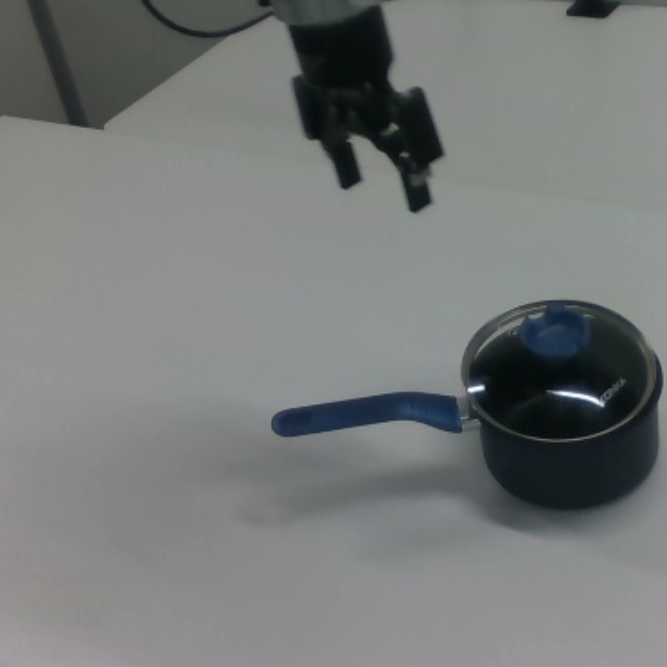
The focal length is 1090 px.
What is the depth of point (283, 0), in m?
0.797
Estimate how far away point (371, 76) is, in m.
0.828
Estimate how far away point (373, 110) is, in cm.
84.2
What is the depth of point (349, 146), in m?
0.932
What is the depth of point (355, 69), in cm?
82.0
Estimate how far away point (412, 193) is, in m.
0.866
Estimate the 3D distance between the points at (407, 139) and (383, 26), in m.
0.089
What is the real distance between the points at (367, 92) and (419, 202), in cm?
9.7
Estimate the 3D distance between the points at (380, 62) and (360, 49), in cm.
2.1
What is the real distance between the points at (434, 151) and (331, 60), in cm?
10.4
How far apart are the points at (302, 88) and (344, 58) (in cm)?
9.7
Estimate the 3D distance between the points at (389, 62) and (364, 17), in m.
0.041
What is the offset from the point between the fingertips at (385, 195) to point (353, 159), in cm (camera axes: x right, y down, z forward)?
-2.9, -3.2, 2.4
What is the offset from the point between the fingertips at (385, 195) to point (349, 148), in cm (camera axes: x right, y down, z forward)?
-3.2, -4.1, 1.9
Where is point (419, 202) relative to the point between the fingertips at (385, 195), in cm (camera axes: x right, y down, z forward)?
2.9, 0.7, -4.8
